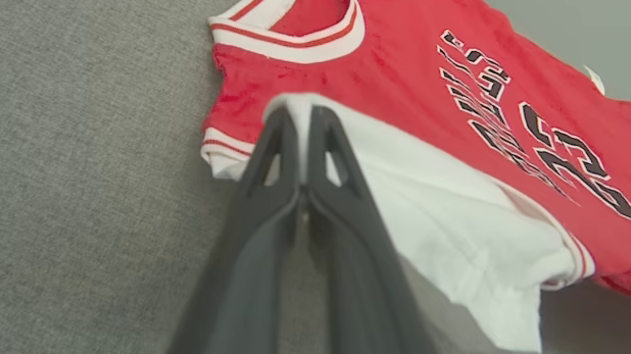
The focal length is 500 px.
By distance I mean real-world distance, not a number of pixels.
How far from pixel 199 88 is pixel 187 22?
0.124 ft

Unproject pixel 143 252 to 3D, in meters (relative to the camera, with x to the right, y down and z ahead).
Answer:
(-0.059, 0.026, 0.175)

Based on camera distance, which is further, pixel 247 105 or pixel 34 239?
pixel 247 105

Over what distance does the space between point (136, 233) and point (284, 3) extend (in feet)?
0.51

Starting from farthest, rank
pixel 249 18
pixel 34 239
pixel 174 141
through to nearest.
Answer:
pixel 249 18 → pixel 174 141 → pixel 34 239

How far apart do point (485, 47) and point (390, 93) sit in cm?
13.8

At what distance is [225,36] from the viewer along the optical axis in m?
0.23

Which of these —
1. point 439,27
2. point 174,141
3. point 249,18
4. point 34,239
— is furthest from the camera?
point 439,27

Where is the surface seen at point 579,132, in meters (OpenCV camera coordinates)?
(0.185, -0.032, 0.358)

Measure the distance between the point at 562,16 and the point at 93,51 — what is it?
87.9 centimetres

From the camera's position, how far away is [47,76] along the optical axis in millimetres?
178

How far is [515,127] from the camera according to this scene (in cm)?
31.2

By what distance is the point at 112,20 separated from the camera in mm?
204

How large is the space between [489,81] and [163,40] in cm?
21.5

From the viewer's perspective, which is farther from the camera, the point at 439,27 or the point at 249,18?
the point at 439,27

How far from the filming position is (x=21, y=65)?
0.572 feet

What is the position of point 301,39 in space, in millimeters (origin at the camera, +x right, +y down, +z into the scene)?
(-7, -71, 251)

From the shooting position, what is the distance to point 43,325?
153 mm

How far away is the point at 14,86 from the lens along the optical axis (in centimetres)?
17.0

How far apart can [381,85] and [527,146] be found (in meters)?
0.11

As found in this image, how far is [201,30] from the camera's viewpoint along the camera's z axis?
0.23m

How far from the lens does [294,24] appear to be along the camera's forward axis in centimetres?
26.3
